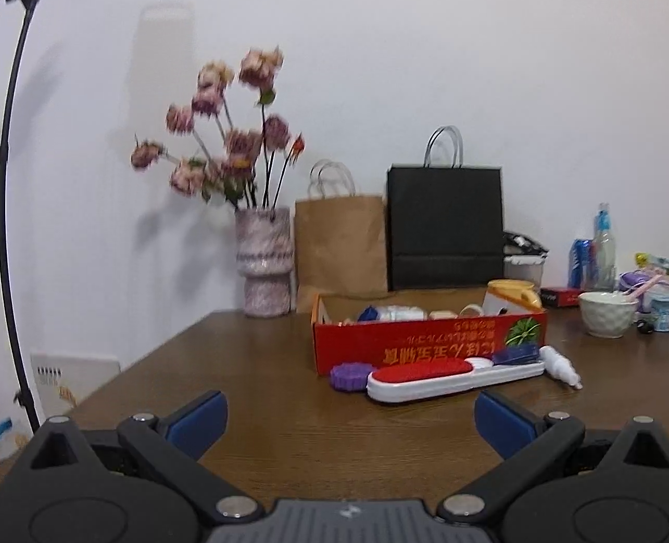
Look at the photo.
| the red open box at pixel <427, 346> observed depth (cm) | 49 |
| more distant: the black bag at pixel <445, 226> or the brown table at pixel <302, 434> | black bag |
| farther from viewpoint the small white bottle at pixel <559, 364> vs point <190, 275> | point <190, 275> |
